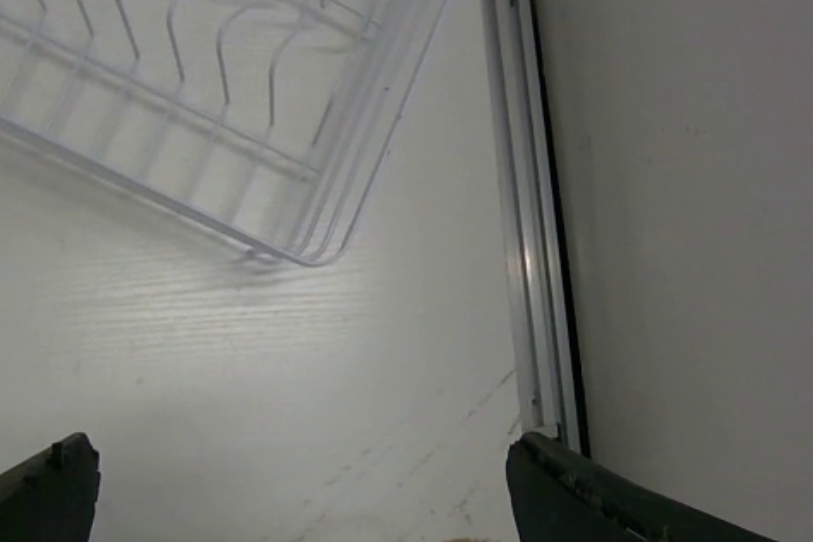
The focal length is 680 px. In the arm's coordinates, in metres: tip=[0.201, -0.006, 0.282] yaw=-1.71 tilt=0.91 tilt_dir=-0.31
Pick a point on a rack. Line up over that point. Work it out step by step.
Rack: pixel (222, 69)
Spot straight below the gripper: (207, 397)
Error right in the picture ~ 0.010 m
Error up in the picture ~ 0.216 m
Picture right, in the arm's axes = (cos(yaw), sin(yaw)) = (cos(-1.71), sin(-1.71)) = (-0.139, -0.990)
Picture up, in the arm's axes = (-sin(yaw), cos(yaw)) = (0.990, -0.139)
Move = error right * picture right + error up * picture up = 0.010 * (-0.139, -0.990) + 0.216 * (0.990, -0.139) = (0.212, -0.040) m
Goal = tip + move = (0.201, -0.006) + (0.212, -0.040) = (0.413, -0.046) m
Length of the move = sqrt(0.212**2 + (-0.040)**2) = 0.216 m
Lined up already (within 0.02 m)? 0.216 >= 0.02, so no
